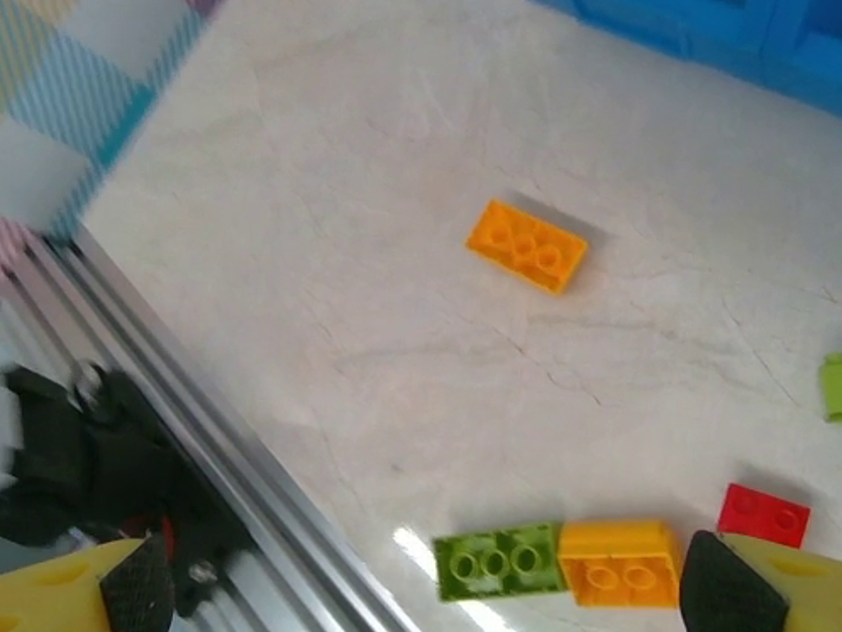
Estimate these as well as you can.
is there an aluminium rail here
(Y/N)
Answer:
Y
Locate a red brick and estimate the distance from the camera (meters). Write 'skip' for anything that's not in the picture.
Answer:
(763, 515), 0.273 m
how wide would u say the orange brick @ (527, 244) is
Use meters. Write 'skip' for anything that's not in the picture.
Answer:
0.032
